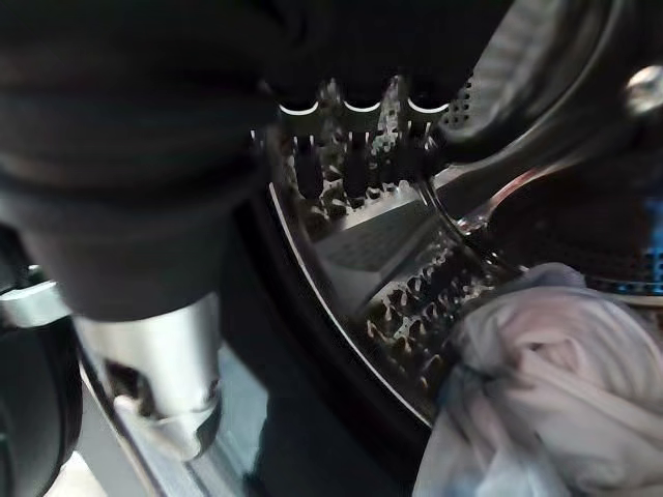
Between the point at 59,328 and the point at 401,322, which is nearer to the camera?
the point at 59,328

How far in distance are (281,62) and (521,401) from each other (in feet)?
0.616

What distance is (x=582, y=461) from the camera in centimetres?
14.9

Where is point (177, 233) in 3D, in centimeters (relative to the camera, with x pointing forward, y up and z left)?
(6.4, 0.6, 2.7)

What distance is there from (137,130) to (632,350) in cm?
22.9

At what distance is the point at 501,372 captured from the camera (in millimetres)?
195

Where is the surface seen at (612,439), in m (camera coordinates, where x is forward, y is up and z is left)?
(0.149, -0.081, -0.136)

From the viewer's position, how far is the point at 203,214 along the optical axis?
6.4 centimetres

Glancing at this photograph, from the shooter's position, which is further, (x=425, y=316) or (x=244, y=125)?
(x=425, y=316)

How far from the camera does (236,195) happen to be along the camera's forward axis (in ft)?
0.219

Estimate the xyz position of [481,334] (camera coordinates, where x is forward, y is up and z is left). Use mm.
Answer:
(216, -46, -109)

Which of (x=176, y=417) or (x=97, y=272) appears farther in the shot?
(x=176, y=417)

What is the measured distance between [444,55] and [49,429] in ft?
0.660

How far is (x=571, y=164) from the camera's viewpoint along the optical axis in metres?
0.412

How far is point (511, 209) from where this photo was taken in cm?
46.3

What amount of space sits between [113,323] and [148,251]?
0.87 inches

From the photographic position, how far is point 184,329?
0.078 meters

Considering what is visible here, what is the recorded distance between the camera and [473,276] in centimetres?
42.7

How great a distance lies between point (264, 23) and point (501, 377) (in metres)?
0.210

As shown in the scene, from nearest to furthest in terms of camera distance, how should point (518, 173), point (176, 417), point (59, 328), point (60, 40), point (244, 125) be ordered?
point (60, 40), point (244, 125), point (176, 417), point (59, 328), point (518, 173)

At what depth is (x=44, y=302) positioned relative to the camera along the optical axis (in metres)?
0.120

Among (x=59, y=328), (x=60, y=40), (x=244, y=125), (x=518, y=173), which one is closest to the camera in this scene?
(x=60, y=40)

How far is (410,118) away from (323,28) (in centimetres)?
6.1
